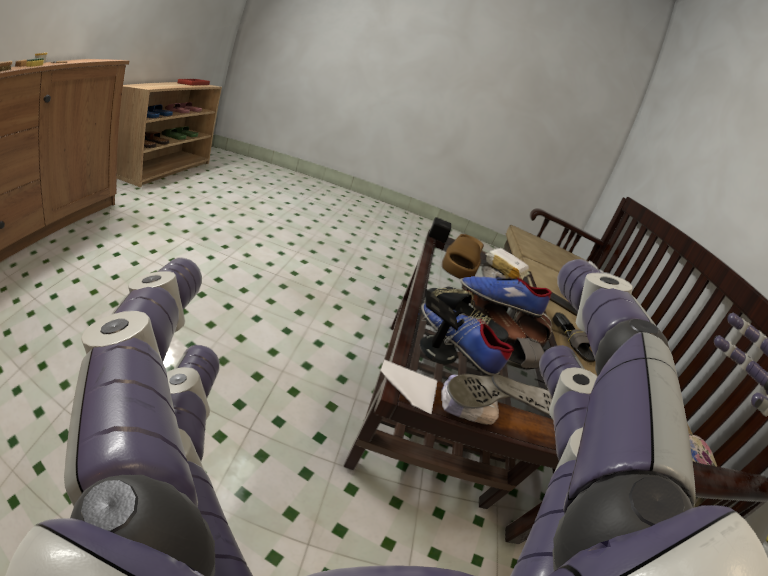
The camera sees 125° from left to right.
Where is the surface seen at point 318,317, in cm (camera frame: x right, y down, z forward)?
(-25.7, 11.6, 136.6)

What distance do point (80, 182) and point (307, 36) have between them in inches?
78.98

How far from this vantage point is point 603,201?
232.6cm

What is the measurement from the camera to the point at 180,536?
43 mm

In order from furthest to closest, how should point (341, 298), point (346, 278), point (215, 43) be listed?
1. point (215, 43)
2. point (346, 278)
3. point (341, 298)

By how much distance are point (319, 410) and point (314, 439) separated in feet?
0.350

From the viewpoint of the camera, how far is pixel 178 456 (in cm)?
6.3

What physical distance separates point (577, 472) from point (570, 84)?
2856 mm

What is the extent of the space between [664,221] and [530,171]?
1.245 metres

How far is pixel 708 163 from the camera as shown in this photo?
3.900 feet

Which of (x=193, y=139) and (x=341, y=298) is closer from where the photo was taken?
(x=341, y=298)

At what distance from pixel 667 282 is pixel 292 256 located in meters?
1.907

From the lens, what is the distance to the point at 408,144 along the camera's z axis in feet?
8.386

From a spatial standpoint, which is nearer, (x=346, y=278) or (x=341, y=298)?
(x=341, y=298)

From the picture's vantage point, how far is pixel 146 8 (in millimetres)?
1338

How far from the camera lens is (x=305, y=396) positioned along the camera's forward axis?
1031 mm

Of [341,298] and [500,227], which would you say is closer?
[341,298]

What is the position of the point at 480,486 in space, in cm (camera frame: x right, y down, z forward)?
(29.1, 59.9, 92.5)

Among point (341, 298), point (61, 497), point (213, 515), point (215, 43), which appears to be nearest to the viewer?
point (213, 515)

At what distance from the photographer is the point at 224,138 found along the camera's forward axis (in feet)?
9.156

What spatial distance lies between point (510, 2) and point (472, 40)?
0.445m

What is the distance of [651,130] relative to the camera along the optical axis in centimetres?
178.8

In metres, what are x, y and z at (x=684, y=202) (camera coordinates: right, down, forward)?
(1.599, -0.455, 1.363)
